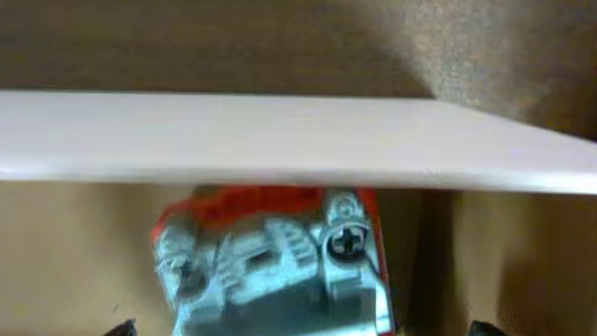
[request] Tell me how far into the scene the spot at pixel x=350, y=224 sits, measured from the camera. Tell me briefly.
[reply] About 96 millimeters.
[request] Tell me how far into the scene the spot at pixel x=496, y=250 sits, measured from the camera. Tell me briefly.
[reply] About 110 millimeters.
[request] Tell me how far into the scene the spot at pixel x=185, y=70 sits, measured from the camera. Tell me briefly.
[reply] About 147 millimeters.
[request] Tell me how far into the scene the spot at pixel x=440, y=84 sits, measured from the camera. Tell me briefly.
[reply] About 153 millimeters.
